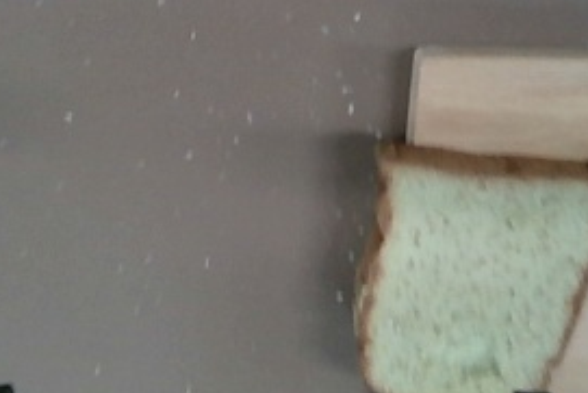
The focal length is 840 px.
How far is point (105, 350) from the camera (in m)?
0.441
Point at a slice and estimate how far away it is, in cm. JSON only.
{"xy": [480, 272], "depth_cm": 39.8}
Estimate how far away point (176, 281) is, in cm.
42.7
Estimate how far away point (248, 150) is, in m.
0.401
